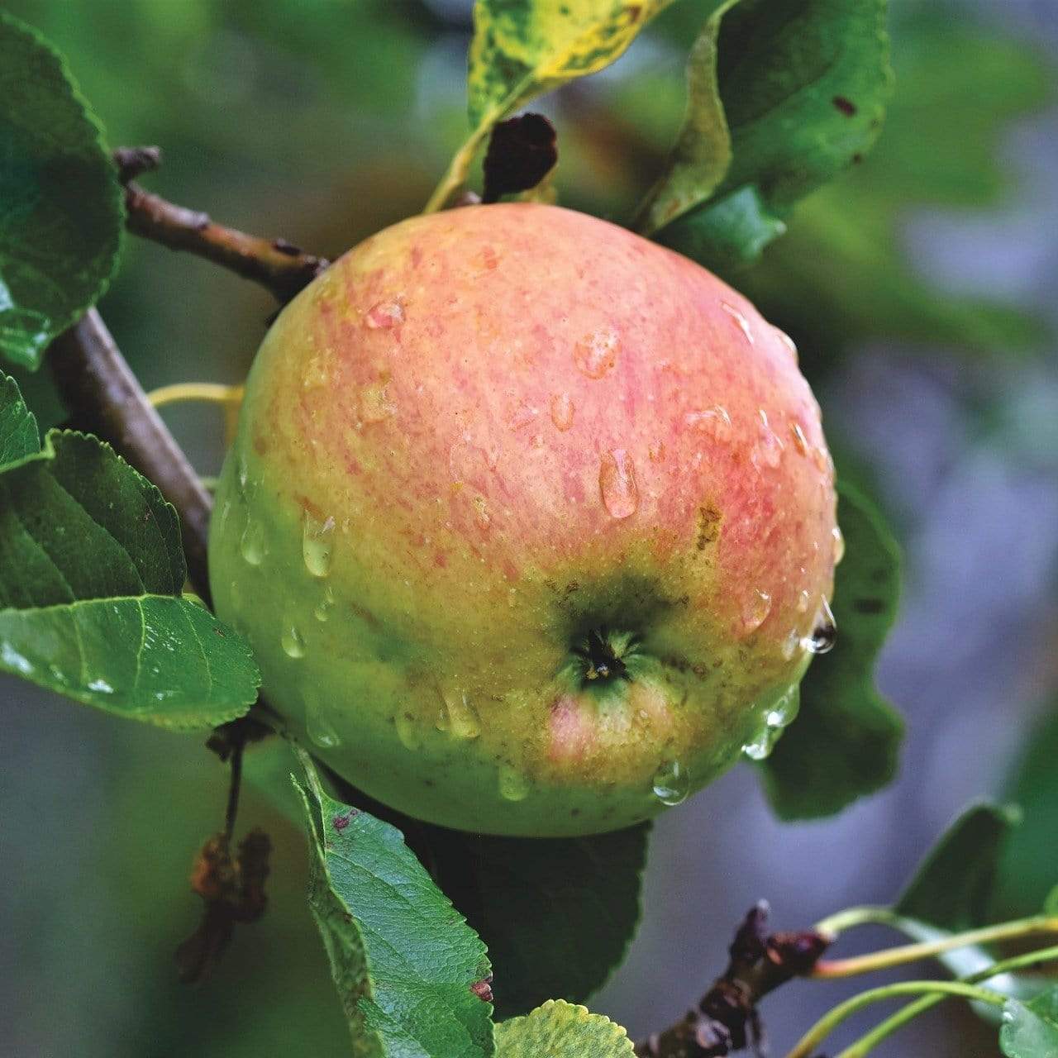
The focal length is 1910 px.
The depth at the leaf stem located at (x=195, y=393) is two hundred fifty-six millimetres.
To fit around the apple located at (x=527, y=521), the fingers should spread sixty-seven millimetres.
Relative to the camera, the apple located at (x=527, y=521) sits at a depth of one hundred ninety-three millimetres.
